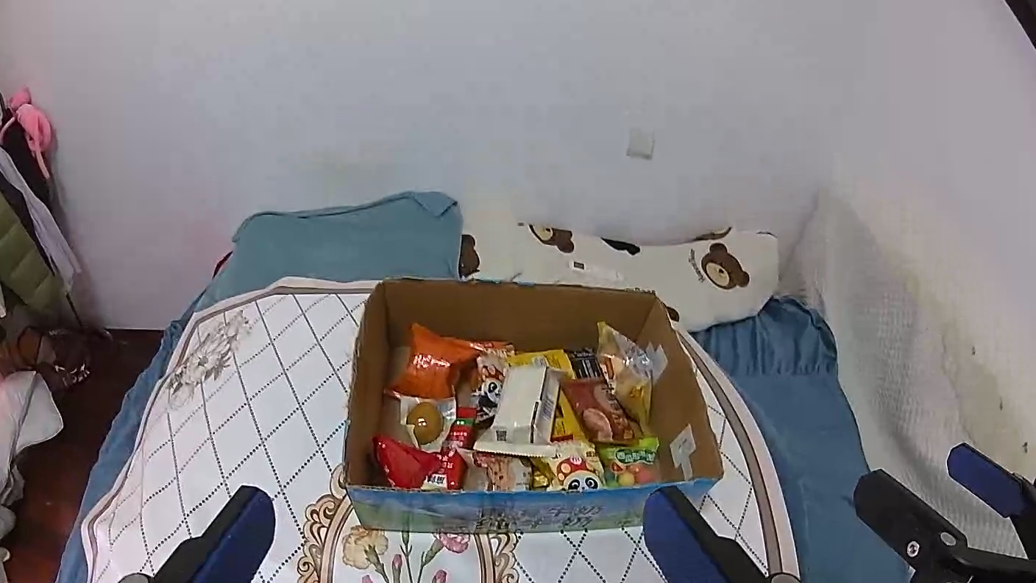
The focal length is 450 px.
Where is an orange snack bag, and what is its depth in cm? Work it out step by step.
Location: (435, 362)
Edges: (442, 399), (455, 337)
Size in the image = sqrt((455 - 442)**2 + (399 - 337)**2) = 63 px
Physical size ~ 7.0 cm
Depth = focal length * physical size / size in the image = 450 * 7.0 / 63 = 50.0 cm
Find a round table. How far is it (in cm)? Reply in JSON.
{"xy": [218, 417], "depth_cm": 47.1}
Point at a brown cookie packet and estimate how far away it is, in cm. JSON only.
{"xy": [600, 417], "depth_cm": 43.6}
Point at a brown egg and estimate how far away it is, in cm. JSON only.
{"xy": [424, 422], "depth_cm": 45.0}
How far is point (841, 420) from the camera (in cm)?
89.3
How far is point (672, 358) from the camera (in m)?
0.462
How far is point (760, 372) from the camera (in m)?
1.027
